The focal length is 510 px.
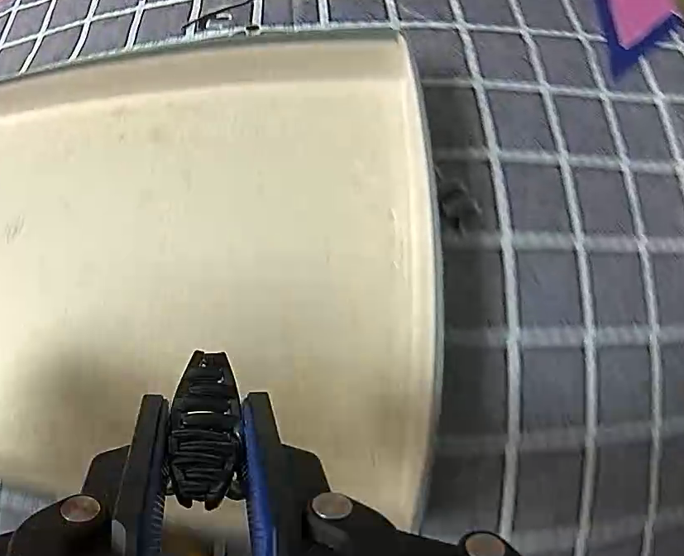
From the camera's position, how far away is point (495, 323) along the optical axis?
21.0 cm

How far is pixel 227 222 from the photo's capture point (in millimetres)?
224

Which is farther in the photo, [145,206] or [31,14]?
[31,14]

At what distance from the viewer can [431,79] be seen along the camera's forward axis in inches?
9.73

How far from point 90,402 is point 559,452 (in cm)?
20.6

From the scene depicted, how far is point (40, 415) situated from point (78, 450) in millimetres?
26

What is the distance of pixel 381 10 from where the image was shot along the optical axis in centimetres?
26.2

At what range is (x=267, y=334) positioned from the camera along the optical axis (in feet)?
0.683

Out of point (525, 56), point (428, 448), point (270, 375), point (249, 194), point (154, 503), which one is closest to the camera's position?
point (154, 503)

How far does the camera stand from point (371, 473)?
0.193m

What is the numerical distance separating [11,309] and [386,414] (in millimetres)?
186

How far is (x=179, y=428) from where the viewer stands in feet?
0.345

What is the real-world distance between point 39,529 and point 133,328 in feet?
0.526

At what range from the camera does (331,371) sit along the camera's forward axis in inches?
8.03

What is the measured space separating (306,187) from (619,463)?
0.190 metres

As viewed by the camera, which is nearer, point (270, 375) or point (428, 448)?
point (428, 448)

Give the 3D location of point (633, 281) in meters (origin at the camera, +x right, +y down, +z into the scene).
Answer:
(0.141, 0.001, 0.215)

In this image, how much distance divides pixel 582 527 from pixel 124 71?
307 millimetres

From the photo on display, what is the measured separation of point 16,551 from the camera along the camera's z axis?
0.171 feet

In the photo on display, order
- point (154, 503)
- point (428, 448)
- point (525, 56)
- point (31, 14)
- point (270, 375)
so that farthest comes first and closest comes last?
point (31, 14) → point (525, 56) → point (270, 375) → point (428, 448) → point (154, 503)

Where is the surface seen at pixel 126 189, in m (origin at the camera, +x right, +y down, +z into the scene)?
(-0.104, -0.044, 0.231)

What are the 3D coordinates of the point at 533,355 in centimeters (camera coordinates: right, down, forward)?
(8.4, 3.2, 20.6)

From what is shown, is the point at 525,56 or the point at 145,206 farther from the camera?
the point at 525,56
